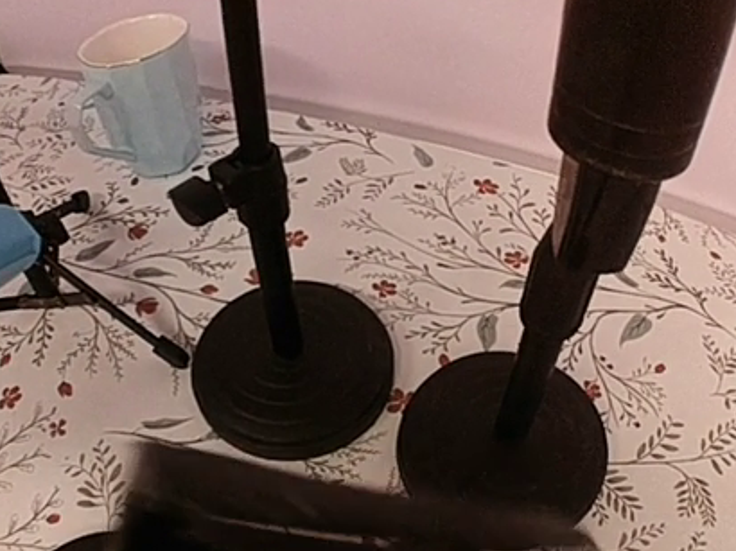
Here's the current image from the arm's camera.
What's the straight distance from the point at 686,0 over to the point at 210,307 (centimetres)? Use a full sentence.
The estimated distance from the point at 210,307 to the point at 686,0 is 32.9 cm.
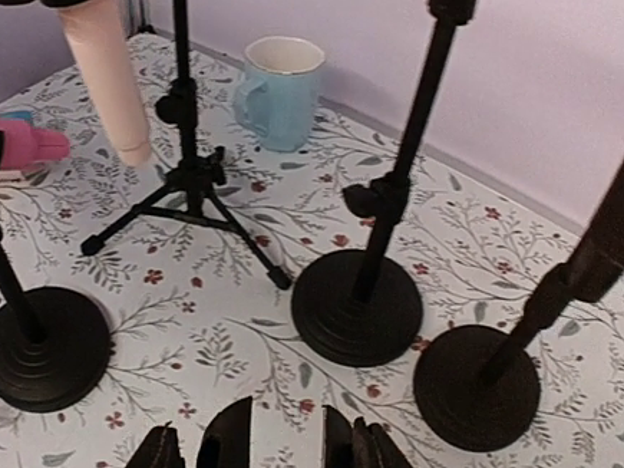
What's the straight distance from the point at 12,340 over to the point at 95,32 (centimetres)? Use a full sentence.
The estimated distance from the point at 95,32 to the point at 12,340 is 25.2 cm.
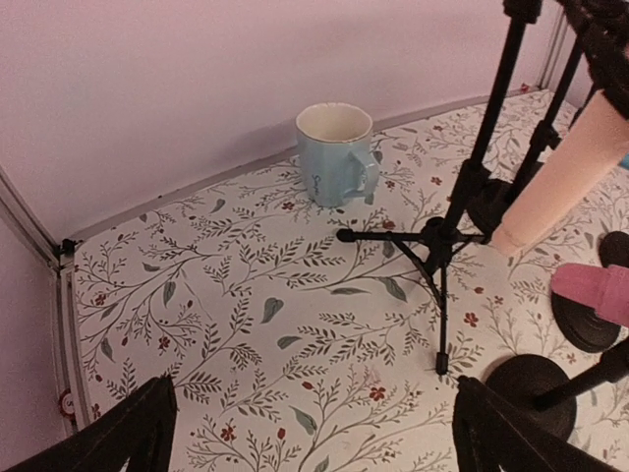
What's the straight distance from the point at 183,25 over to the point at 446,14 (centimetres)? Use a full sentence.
The estimated distance from the point at 446,14 to the point at 183,25 is 42.9 cm.
